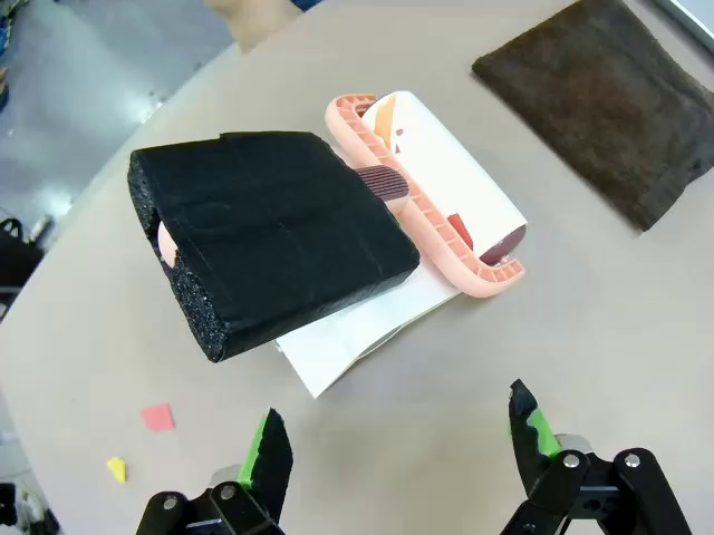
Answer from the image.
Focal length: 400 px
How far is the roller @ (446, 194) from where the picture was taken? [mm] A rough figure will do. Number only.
196
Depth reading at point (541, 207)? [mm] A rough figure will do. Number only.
240
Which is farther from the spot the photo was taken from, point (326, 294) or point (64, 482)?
point (64, 482)
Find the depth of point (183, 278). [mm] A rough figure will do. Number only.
109
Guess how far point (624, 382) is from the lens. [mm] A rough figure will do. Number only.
210
